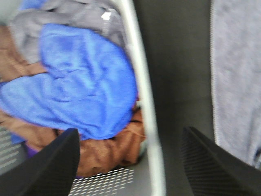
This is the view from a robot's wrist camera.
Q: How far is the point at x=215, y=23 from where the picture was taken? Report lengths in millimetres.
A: 374 mm
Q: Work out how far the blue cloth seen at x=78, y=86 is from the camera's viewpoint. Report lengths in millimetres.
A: 327 mm
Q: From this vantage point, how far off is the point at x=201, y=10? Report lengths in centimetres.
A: 38.4 cm
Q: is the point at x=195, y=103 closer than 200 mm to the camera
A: No
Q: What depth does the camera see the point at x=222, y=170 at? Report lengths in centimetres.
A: 7.4 cm
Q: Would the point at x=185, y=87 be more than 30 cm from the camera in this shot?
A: Yes
